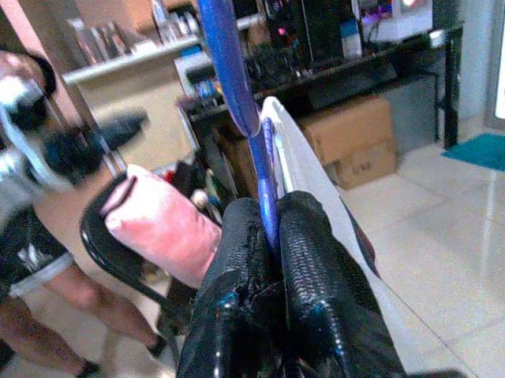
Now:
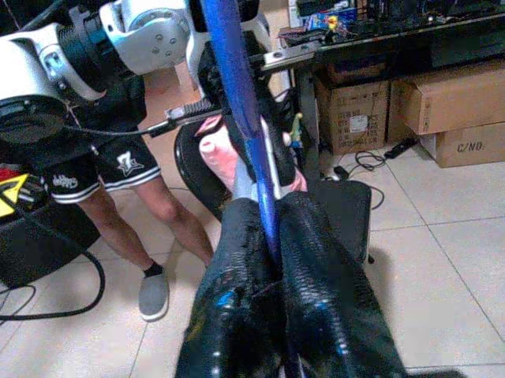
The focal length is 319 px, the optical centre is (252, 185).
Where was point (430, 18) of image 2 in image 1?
[297, 72]
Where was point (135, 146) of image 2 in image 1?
[37, 237]
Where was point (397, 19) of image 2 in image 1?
[273, 76]
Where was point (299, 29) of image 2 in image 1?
[193, 95]
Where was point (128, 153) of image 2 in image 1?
[30, 245]
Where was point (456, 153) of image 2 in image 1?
[353, 176]
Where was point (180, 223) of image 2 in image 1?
[107, 307]
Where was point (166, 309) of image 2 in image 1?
out of view
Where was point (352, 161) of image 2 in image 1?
hidden
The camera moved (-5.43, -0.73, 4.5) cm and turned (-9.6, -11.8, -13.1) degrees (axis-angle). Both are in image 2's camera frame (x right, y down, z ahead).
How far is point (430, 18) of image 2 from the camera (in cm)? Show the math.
Match in image 1: (297, 72)
Lens distortion: small
Without the rotation = (297, 72) rotated by (9.6, 11.8, 13.1) degrees = (409, 22)
Disparity in x = 409 − 430 = -21 px
Pixels from centre = 409 − 252 = 157 px
Depth = (focal length × move right − pixels from centre × move ahead) / disparity = (319 × (-5.43) − 157 × 4.5) / (-21) = (-1732.17 − 706.5) / (-21) = -2438.67 / (-21) = 116.1 cm
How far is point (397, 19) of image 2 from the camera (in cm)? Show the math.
Match in image 1: (273, 76)
Lens distortion: small
Without the rotation = (273, 76) rotated by (9.6, 11.8, 13.1) degrees = (379, 22)
Disparity in x = 379 − 397 = -18 px
Pixels from centre = 379 − 252 = 127 px
Depth = (focal length × move right − pixels from centre × move ahead) / disparity = (319 × (-5.43) − 127 × 4.5) / (-18) = (-1732.17 − 571.5) / (-18) = -2303.67 / (-18) = 128.0 cm
